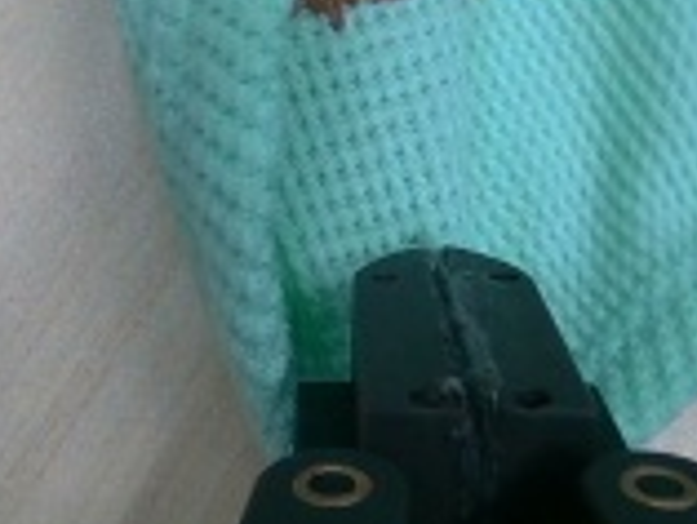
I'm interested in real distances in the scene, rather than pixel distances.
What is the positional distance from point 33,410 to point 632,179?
7.2 cm

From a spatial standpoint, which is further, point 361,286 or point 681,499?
point 361,286

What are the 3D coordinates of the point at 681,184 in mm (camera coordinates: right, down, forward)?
(37, -9, 106)

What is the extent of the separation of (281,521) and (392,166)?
44mm

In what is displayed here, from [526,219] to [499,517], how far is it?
38 mm

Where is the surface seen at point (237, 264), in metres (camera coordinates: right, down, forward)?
(-0.011, 0.000, 0.092)

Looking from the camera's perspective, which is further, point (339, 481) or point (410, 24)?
point (410, 24)

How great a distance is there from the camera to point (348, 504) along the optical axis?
6.8 centimetres

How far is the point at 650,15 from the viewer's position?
0.364ft

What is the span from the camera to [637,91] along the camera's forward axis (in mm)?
109

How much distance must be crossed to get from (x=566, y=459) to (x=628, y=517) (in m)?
0.01

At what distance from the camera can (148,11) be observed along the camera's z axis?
0.329ft

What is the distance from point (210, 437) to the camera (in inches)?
4.30

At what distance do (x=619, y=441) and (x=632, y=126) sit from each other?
0.04 meters

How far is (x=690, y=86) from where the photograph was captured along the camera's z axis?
109 millimetres

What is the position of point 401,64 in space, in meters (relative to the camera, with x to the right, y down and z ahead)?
(0.006, -0.021, 0.101)

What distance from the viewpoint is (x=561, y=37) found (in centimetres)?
11.2

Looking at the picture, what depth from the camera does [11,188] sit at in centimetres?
11.6

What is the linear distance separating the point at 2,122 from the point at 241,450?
0.165ft

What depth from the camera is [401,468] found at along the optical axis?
0.08m

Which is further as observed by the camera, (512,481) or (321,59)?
(321,59)
